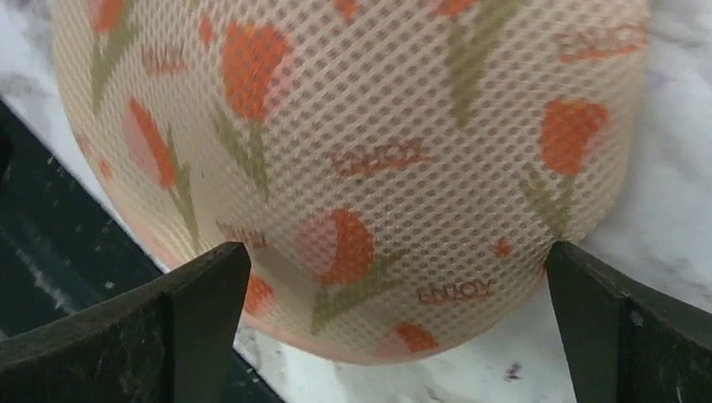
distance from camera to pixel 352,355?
16.1 cm, roughly.
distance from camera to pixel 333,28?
11.5 cm, roughly.
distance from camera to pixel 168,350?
10.7 cm, roughly.
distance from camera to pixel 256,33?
12.2 cm, roughly.
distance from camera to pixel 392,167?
12.5 cm, roughly.
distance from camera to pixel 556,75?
11.3 cm, roughly.
